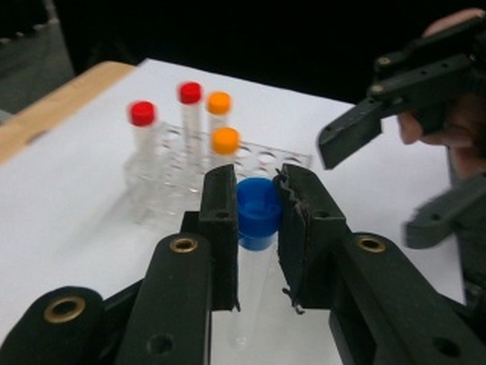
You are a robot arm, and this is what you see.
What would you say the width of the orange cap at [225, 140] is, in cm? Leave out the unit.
2.0

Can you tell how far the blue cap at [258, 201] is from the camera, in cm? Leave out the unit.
9.6

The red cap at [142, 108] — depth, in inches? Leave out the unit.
9.9

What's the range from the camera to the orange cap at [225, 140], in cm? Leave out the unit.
23.6

